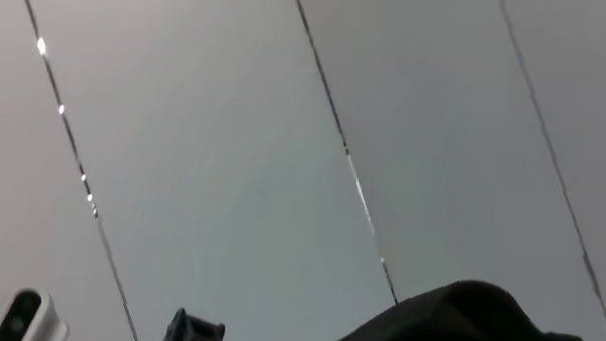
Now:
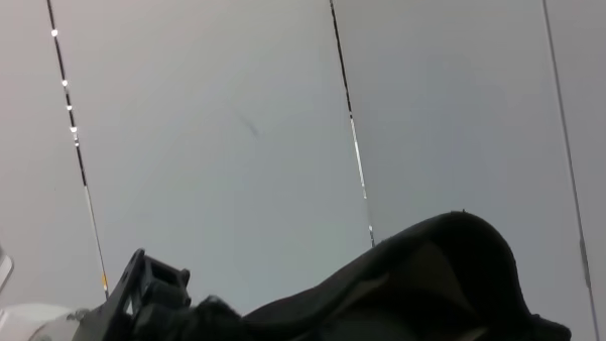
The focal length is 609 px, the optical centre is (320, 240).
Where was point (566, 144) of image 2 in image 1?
[557, 162]
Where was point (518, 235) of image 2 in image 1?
[524, 252]
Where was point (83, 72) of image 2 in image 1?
[93, 140]
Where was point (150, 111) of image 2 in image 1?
[159, 173]
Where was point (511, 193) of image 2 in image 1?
[512, 212]
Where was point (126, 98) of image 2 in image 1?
[135, 163]
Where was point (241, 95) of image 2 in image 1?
[243, 147]
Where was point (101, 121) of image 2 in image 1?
[114, 188]
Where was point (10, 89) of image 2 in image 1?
[26, 168]
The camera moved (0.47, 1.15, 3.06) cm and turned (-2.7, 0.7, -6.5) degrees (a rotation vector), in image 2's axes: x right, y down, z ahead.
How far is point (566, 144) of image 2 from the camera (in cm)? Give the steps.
Match in image 1: (557, 162)
Lens distortion: small
Corrected for the turn = (557, 162) rotated by (2.7, -0.7, 6.5) degrees = (559, 160)
Disparity in y = 160 - 144 = 16 px
Pixels from centre = 160 - 240 = -80 px
Depth = (focal length × move down - pixels from centre × move ahead) / disparity = (609 × 1.15 - (-80) × 3.06) / 16 = (700.35 - (-244.8)) / 16 = 945.15 / 16 = 59.1 cm
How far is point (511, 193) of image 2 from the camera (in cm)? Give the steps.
Match in image 1: (512, 212)
Lens distortion: small
Corrected for the turn = (512, 212) rotated by (2.7, -0.7, 6.5) degrees = (508, 205)
Disparity in y = 205 - 193 = 12 px
Pixels from centre = 205 - 240 = -35 px
Depth = (focal length × move down - pixels from centre × move ahead) / disparity = (609 × 1.15 - (-35) × 3.06) / 12 = (700.35 - (-107.1)) / 12 = 807.45 / 12 = 67.3 cm
